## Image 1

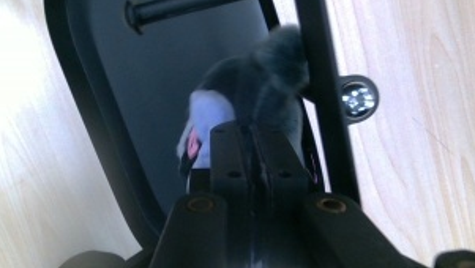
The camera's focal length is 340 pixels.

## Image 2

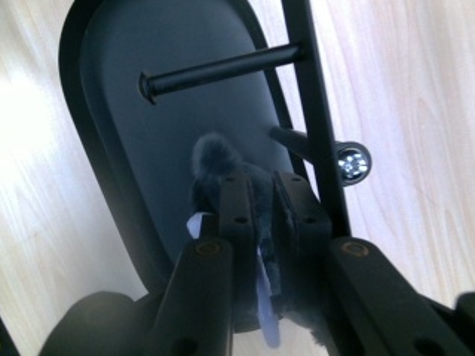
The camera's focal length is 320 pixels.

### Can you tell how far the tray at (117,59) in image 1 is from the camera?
26.0cm.

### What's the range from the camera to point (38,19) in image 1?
25.3cm.

